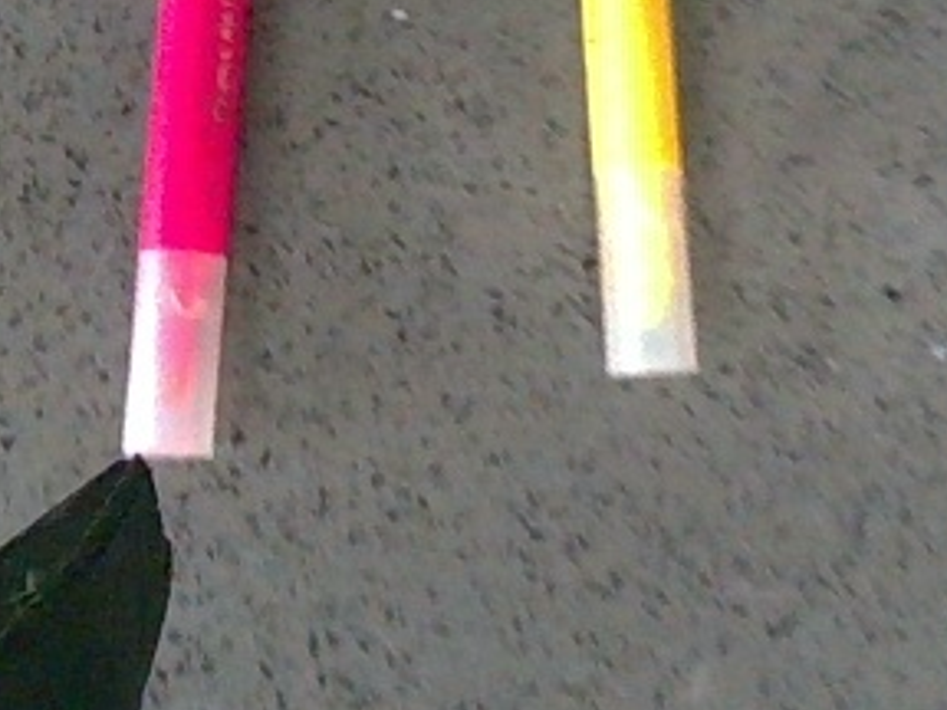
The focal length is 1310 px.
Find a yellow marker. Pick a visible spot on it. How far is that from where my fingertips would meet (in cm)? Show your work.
Where the fingertips would meet: at (673, 507), depth ≈ 10.0 cm
Yellow marker: at (639, 172), depth ≈ 22.1 cm
Ahead = object depth - fingertip depth = 22.1 - 10.0 = 12.1 cm
Right of the fingertips ≈ 0.4 cm
Down from the fingertips ≈ -2.9 cm
Distance = √(ahead² + right² + down²) = √(12.1² + 0.4² + (-2.9)²) = 12.4 cm
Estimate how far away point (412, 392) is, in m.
0.227
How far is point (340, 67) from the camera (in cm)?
23.7
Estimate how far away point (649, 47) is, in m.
0.223
